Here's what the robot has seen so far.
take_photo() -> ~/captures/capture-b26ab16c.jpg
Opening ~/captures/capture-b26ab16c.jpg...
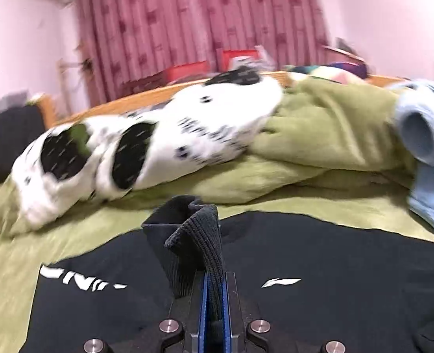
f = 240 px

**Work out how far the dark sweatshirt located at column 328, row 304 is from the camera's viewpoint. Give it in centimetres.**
Estimated at 24.6 centimeters.

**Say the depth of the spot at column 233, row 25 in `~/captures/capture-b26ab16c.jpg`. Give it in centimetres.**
Estimated at 191.5 centimeters.

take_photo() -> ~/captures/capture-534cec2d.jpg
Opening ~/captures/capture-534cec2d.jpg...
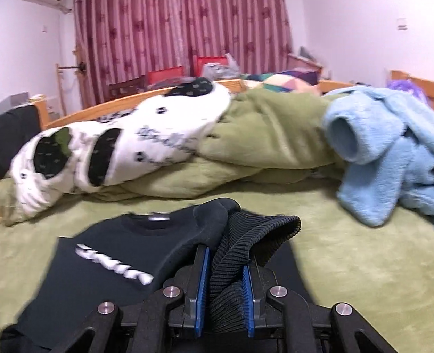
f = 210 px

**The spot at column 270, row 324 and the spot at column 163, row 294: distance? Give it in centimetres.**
Around 4.3 centimeters.

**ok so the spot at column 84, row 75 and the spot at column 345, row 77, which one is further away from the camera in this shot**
The spot at column 84, row 75 is the farther one.

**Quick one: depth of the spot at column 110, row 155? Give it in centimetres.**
About 50.0 centimeters from the camera.

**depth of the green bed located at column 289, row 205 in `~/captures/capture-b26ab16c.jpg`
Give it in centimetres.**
Estimated at 47.6 centimeters.

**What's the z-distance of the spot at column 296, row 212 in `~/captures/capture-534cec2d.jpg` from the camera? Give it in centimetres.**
Roughly 44.3 centimeters.

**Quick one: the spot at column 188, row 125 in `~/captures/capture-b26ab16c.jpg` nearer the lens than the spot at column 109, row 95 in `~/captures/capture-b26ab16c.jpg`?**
yes

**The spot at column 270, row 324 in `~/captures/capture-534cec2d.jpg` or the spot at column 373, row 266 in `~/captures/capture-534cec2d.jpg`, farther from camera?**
The spot at column 373, row 266 in `~/captures/capture-534cec2d.jpg` sits farther back.

